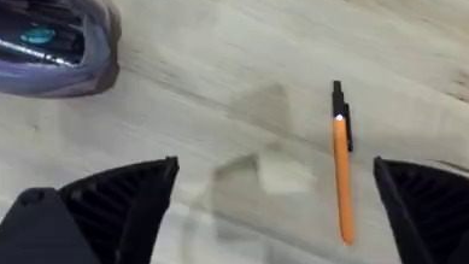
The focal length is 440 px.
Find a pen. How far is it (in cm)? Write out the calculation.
Position in the image: (343, 134)
Endpoints: (340, 82), (345, 242)
Apparent span = √((345 - 340)² + (242 - 82)²) = 160 px
Real span ≈ 14.4 cm
Distance from the camera = focal length × real span / apparent span = 440 × 14.4 / 160 = 39.6 cm
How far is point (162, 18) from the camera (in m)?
0.399
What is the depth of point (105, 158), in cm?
39.5
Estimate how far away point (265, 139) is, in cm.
39.9
